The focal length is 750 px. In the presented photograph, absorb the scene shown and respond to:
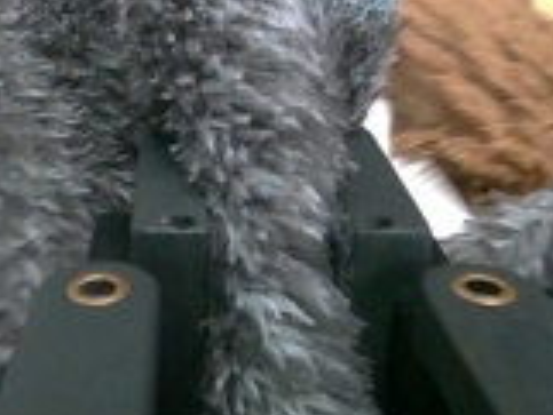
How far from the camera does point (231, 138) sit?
9.2cm

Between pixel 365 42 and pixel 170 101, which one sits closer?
pixel 170 101

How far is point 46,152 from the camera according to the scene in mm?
119

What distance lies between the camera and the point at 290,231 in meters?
0.087

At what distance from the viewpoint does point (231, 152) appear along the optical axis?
0.300ft

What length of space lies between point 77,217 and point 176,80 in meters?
0.029

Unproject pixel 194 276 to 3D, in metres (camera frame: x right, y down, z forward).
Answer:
(-0.010, 0.008, 0.085)

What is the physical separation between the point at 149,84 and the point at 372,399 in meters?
0.050

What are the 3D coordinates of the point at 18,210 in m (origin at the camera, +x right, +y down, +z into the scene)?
(-0.040, 0.001, 0.112)

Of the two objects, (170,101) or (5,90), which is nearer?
(170,101)

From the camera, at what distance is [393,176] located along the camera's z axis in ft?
0.320

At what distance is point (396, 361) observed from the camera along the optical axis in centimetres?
8.5

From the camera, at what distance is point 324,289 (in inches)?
3.34

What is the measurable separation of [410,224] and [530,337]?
0.069ft

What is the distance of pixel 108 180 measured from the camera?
11.6 cm

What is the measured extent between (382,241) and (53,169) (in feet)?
0.189

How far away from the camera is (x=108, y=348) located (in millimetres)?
67

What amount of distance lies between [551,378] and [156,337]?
0.035 metres

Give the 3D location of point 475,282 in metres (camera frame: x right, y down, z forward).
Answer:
(0.020, 0.008, 0.080)
